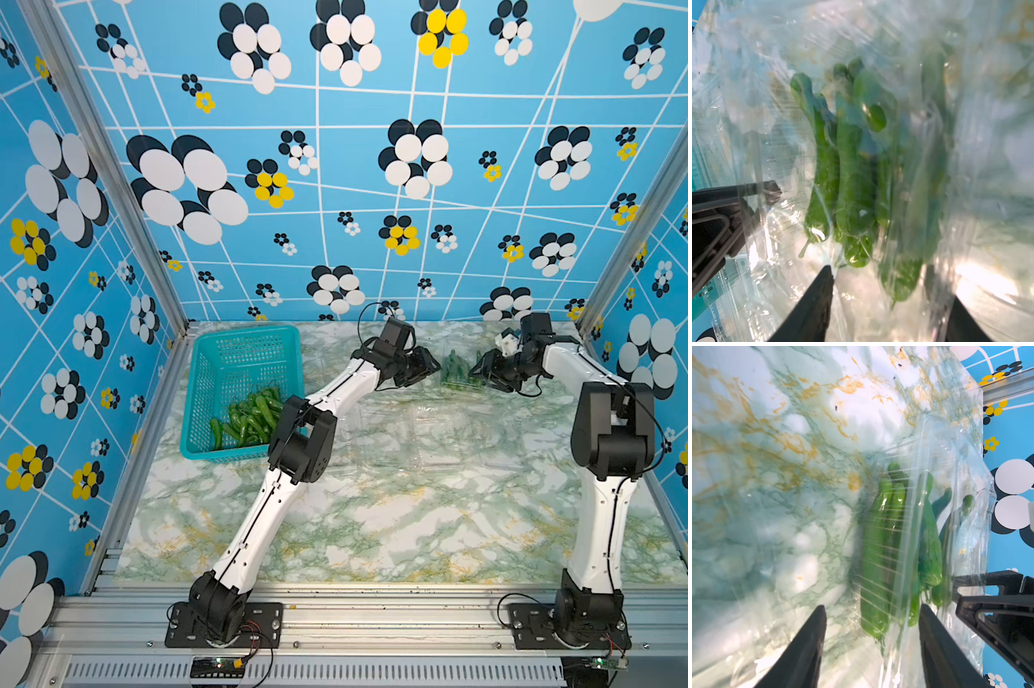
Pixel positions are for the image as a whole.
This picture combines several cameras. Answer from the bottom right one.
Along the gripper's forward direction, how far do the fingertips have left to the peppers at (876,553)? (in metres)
0.05 metres
